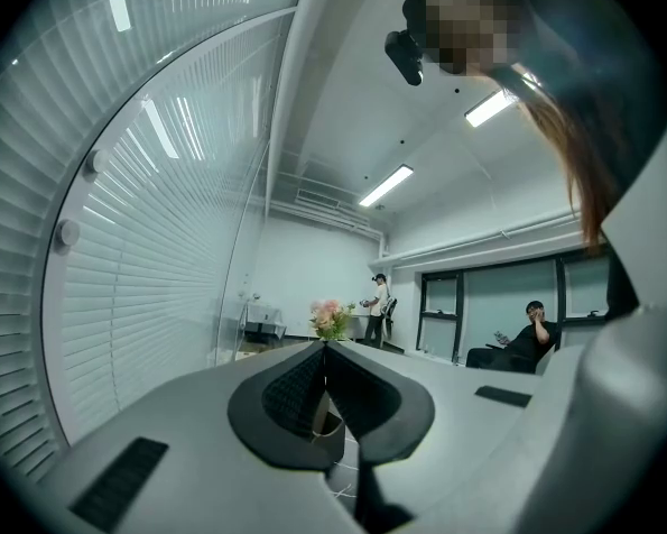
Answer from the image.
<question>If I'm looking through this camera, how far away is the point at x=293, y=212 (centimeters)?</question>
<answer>355.9 centimeters.</answer>
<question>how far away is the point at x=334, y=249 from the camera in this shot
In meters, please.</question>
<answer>4.119 meters.</answer>
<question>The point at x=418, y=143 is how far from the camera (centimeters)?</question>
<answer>213.2 centimeters.</answer>
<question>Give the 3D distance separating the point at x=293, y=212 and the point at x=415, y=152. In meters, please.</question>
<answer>2.658 meters.</answer>
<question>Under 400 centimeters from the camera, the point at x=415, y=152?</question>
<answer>Yes.</answer>
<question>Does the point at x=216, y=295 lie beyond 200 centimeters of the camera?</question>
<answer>No.</answer>
